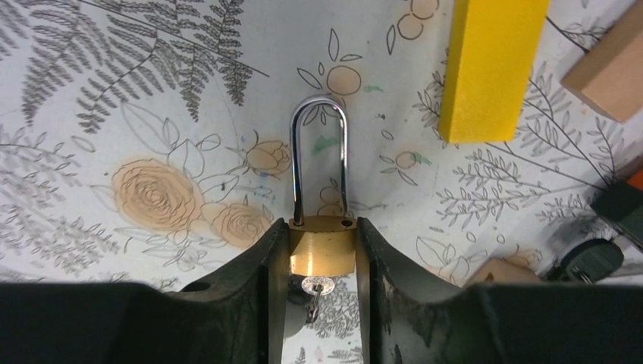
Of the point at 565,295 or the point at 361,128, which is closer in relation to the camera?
the point at 565,295

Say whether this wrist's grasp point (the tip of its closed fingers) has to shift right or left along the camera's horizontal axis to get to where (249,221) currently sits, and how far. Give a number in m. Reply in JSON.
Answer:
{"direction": "left", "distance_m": 0.035}

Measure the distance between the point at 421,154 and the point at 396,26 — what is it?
0.052 meters

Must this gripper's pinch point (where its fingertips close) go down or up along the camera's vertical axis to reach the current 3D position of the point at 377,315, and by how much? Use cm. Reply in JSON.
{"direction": "down", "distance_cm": 1.8}

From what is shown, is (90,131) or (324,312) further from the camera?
(324,312)

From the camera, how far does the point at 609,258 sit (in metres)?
0.147

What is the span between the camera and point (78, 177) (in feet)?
0.469

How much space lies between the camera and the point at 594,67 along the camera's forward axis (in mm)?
113

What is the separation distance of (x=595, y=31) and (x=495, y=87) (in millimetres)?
42

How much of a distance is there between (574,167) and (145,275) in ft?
0.704

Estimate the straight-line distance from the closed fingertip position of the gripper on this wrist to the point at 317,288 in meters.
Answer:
0.035

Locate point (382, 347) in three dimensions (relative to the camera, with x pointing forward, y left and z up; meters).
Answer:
(0.085, -0.015, -0.042)

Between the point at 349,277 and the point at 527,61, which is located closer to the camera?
the point at 527,61

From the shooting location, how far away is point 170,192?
147mm

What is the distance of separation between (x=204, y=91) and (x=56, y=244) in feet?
0.381

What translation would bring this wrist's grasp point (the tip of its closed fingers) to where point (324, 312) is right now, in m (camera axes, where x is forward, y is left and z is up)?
(0.041, -0.001, -0.055)

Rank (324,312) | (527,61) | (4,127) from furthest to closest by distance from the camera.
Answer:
(324,312), (4,127), (527,61)

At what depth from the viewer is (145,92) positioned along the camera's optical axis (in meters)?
0.124

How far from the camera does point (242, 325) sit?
6.8 cm

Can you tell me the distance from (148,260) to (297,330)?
0.085 meters

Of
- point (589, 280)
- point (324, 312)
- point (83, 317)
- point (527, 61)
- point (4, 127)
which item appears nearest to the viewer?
point (83, 317)

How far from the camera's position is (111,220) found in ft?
0.508

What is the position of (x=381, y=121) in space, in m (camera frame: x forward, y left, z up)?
(0.131, -0.022, 0.026)

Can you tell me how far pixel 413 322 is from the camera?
54 millimetres

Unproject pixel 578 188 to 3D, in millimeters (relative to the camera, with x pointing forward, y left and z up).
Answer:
(148, -116, -1)

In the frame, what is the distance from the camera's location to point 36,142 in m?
0.134

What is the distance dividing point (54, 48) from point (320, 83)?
95 mm
